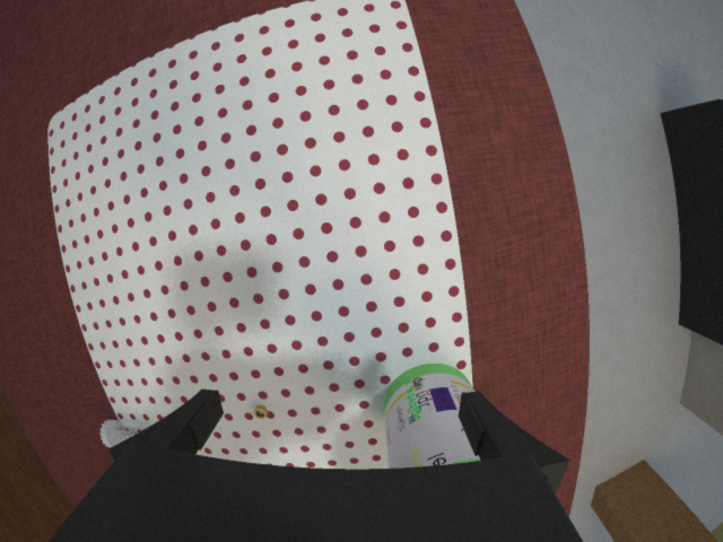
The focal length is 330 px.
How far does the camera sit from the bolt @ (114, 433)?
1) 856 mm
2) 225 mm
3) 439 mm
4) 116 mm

2)

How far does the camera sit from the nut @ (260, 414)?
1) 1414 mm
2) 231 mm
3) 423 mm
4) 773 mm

2)

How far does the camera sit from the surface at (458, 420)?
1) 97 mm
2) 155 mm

2)

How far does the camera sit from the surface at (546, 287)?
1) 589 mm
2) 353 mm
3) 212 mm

3)

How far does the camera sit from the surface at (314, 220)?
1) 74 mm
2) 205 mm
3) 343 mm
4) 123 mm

2)

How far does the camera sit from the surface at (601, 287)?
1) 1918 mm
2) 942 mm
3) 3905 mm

2)

